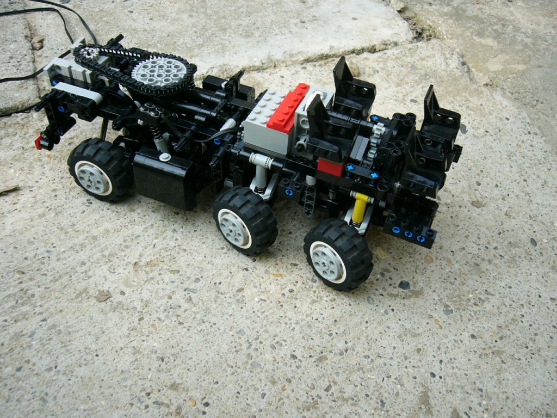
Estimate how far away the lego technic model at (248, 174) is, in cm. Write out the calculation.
Endpoints: (47, 80), (439, 206)
Real size ≈ 29.8 cm
Apparent size = sqrt((439 - 47)^2 + (206 - 80)^2) = 412 px
Focal length ≈ 560 px
Distance from the camera = focal length * real size / apparent size = 560 * 29.8 / 412 = 40.5 cm
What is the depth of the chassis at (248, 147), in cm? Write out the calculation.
Endpoints: (45, 69), (440, 190)
Real size ≈ 30.0 cm
Apparent size = sqrt((440 - 45)^2 + (190 - 69)^2) = 413 px
Distance from the camera = focal length * real size / apparent size = 560 * 30.0 / 413 = 40.7 cm
